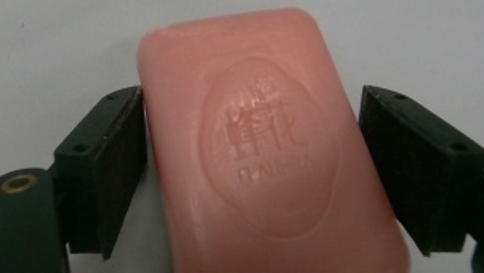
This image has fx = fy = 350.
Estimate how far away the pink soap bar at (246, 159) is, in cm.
8.5
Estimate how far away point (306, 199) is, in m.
0.080
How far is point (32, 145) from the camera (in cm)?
10.6
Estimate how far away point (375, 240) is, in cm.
7.7
